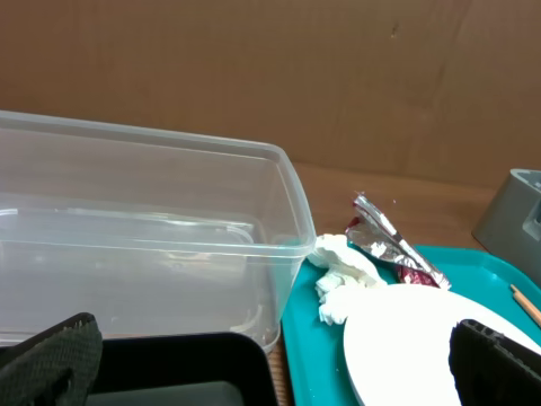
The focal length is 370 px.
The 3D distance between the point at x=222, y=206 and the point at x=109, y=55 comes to 29.8 centimetres.
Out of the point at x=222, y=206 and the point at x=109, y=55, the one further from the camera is the point at x=109, y=55.
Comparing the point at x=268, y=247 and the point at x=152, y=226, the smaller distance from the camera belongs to the point at x=268, y=247.
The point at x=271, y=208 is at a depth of 37.5 centimetres.
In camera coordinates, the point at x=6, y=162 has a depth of 36.2 centimetres.
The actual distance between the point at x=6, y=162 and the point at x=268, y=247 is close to 29.8 centimetres.
